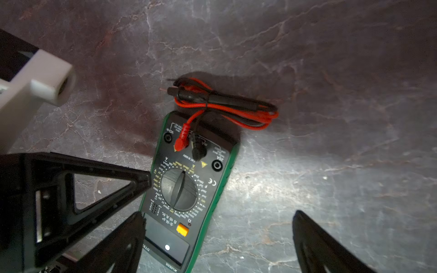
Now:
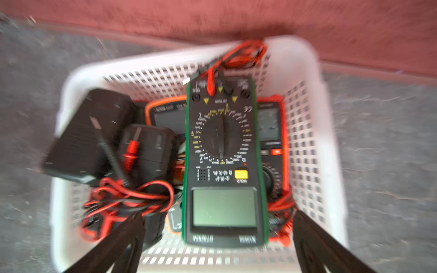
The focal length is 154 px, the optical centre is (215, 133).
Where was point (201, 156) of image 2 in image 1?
moved
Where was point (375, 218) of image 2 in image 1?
out of view
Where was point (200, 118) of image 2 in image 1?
moved
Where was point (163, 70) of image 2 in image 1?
out of view
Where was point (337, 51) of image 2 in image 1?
out of view
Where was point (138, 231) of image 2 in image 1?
on the gripper
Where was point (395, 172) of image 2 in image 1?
out of view
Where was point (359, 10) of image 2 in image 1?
out of view
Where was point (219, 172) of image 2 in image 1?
moved
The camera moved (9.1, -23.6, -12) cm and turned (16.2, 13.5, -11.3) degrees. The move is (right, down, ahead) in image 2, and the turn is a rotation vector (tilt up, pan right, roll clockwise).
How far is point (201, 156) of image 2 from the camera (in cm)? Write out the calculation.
Same point in image 1: it moved, so can't triangulate
Depth ~ 16.1 cm
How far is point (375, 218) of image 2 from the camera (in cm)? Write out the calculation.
Same point in image 1: out of view, so can't triangulate
Depth ~ 24.9 cm
